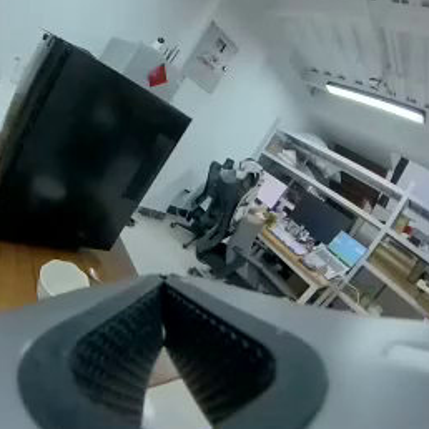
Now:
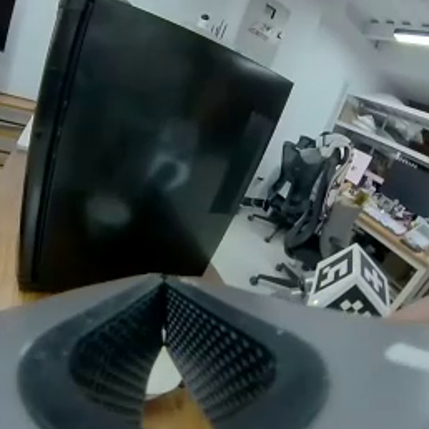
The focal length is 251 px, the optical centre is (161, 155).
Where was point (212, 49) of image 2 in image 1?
[136, 93]
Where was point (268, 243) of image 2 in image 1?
[185, 249]
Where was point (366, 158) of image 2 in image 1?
[281, 187]
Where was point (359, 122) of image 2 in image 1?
[283, 155]
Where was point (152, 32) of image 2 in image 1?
[100, 78]
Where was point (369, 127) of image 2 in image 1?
[292, 161]
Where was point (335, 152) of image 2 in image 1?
[248, 176]
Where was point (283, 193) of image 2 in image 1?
[204, 206]
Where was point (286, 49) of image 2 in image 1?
[228, 80]
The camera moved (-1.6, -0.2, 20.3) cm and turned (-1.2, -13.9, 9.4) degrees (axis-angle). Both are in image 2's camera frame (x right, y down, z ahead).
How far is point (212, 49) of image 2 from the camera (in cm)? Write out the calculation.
Same point in image 1: (136, 93)
Lens distortion: too large to triangulate
Depth ≈ 31.9 cm
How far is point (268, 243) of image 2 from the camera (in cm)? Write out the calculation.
Same point in image 1: (185, 249)
Lens distortion: too large to triangulate
Depth ≈ 230.9 cm
